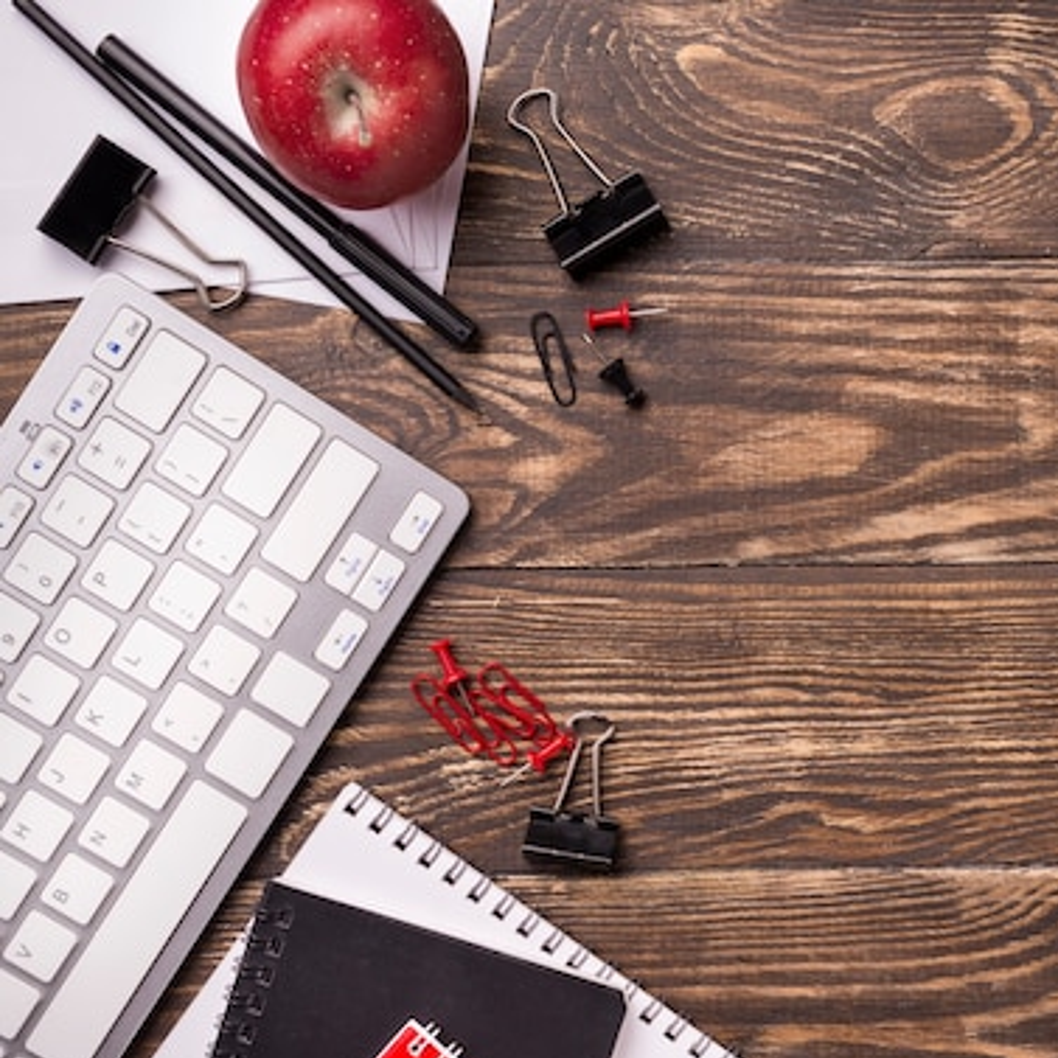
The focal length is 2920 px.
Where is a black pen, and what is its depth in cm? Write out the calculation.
Position in the image: (293, 195)
Edges: (99, 43), (472, 340)
Apparent size = sqrt((472 - 99)**2 + (340 - 43)**2) = 477 px
Actual size ~ 13.5 cm
Distance from the camera = focal length * actual size / apparent size = 2920 * 13.5 / 477 = 82.6 cm
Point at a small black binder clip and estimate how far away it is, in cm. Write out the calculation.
Position in the image: (110, 211)
Edges: (68, 181), (242, 298)
Apparent size = sqrt((242 - 68)**2 + (298 - 181)**2) = 210 px
Actual size ~ 5.9 cm
Distance from the camera = focal length * actual size / apparent size = 2920 * 5.9 / 210 = 82.0 cm
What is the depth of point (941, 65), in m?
0.846
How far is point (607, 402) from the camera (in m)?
0.838
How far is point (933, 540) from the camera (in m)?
0.841
